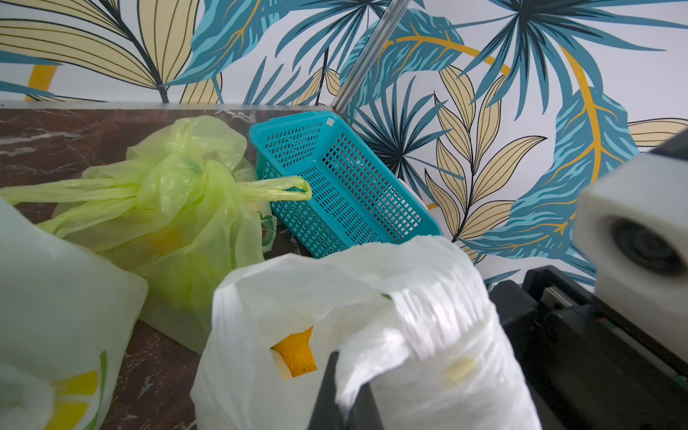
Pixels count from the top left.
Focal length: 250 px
Measured from the camera, the spot at (393, 221) is 0.574 meters away.
From where the picture was taken, the teal basket near (335, 180) is about 0.592 meters away.
The picture puts the spot at (143, 38) at a depth of 0.374 meters.
Looking through the camera, the green bag near (171, 196) is about 0.222 meters away.
The distance between the lens and the spot at (62, 388) is 0.167 meters.
Relative to the camera, the spot at (355, 38) sits at a depth of 0.704 meters.
The z-distance from the camera to the spot at (639, 406) is 0.090 meters.
In camera coordinates, the spot at (92, 126) has a depth of 0.344 meters.
